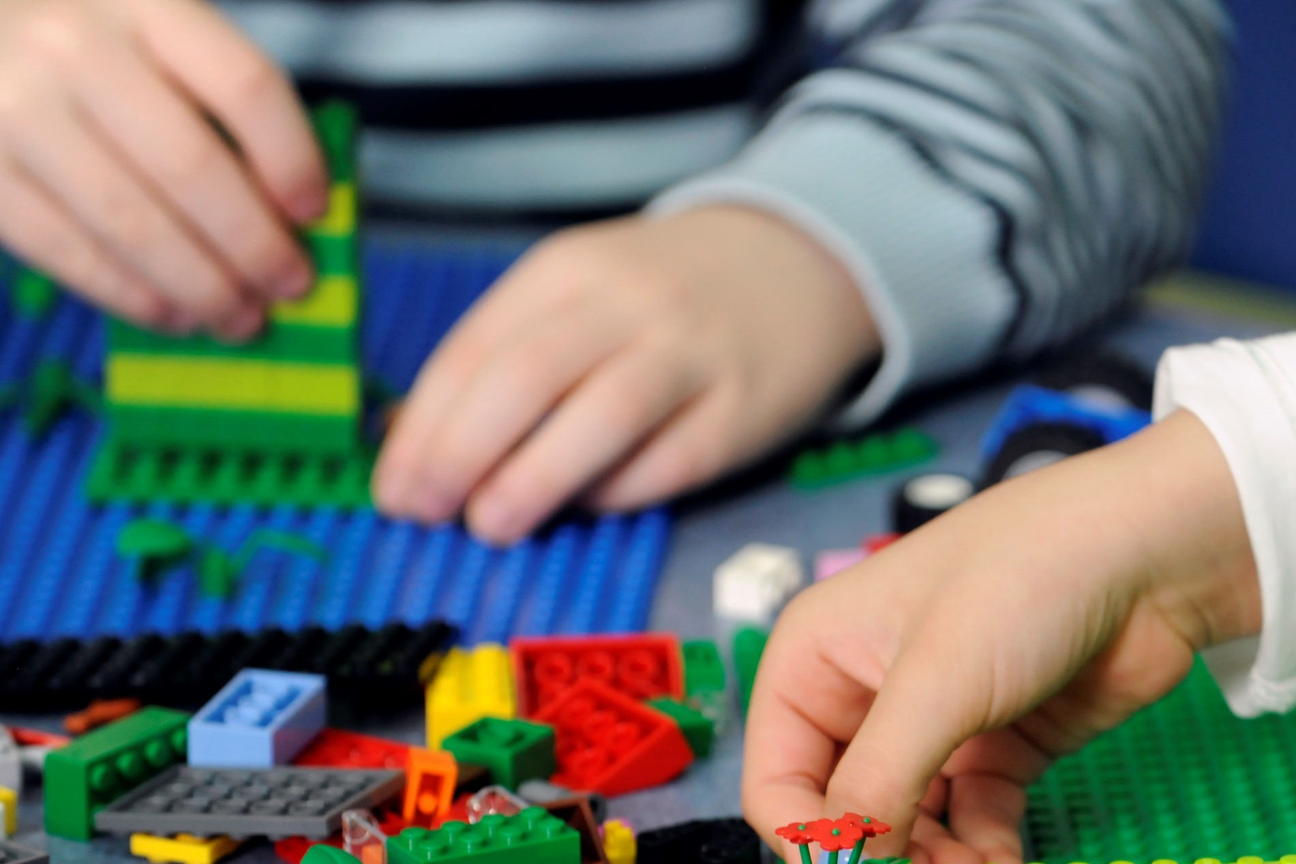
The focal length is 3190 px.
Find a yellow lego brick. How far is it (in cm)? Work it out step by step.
Pixel: (234, 385)
Edges: (107, 377), (360, 391)
Apparent size = √((360 − 107)² + (391 − 377)²) = 253 px
Actual size ≈ 6.2 cm
Distance = focal length × actual size ÷ apparent size = 3190 × 6.2 ÷ 253 = 78.2 cm
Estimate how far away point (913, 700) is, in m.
0.60
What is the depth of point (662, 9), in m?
0.95
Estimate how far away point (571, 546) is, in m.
0.77
